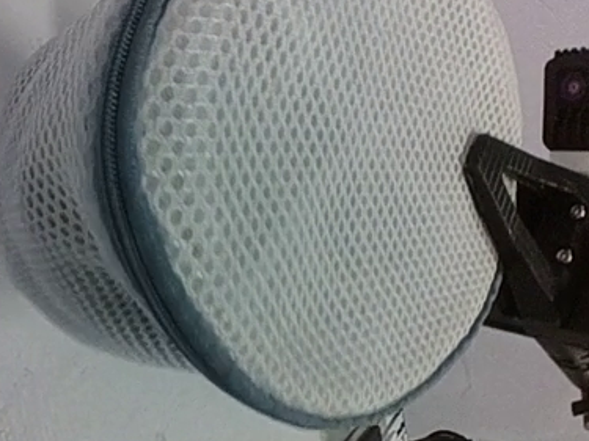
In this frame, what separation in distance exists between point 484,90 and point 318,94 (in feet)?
0.272

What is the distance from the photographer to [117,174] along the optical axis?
0.103 m

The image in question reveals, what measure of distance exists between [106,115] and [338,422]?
102 millimetres

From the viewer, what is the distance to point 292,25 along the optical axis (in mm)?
126

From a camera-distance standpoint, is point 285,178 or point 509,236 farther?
point 509,236

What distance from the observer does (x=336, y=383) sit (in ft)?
0.464

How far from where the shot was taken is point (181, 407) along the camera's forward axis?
0.384m

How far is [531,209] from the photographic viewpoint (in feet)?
0.720

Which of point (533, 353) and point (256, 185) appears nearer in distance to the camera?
point (256, 185)

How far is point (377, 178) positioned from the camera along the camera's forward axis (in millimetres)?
152

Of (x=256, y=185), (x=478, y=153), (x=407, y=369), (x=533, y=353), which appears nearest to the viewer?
(x=256, y=185)

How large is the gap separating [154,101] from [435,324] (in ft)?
0.376

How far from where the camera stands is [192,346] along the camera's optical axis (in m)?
0.115

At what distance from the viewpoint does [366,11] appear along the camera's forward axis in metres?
0.143

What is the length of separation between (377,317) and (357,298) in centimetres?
1.1

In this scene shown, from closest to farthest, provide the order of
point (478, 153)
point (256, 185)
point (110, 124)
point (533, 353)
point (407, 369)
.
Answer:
point (110, 124) < point (256, 185) < point (407, 369) < point (478, 153) < point (533, 353)

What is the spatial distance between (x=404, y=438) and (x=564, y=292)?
2.249 feet

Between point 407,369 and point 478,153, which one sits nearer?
point 407,369

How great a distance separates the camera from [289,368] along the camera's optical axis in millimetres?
131

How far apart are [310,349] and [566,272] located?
0.416ft

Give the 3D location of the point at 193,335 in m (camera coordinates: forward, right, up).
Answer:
(0.114, -0.022, -0.025)

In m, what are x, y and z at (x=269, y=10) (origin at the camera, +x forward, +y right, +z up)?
(0.122, -0.005, 0.050)

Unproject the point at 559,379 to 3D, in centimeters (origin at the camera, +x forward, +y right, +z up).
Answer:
(68.4, 38.4, -22.0)
